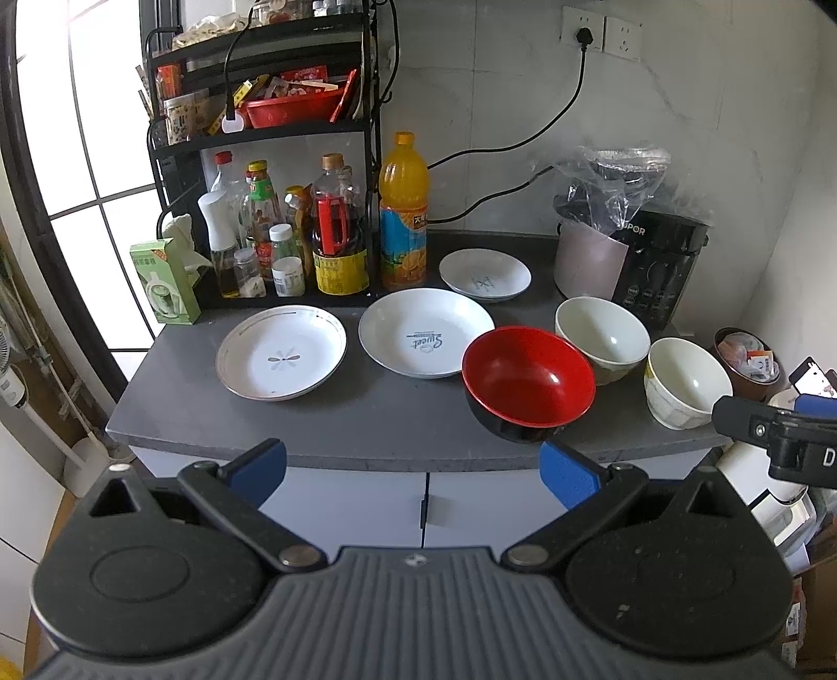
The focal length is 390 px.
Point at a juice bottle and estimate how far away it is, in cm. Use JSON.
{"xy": [405, 178], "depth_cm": 55.9}
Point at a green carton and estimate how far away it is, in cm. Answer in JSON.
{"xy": [163, 279], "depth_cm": 57.5}
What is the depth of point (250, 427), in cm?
48.5
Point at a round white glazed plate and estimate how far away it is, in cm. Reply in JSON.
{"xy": [484, 274], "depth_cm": 75.0}
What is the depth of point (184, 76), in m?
0.53
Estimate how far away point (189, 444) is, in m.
0.46
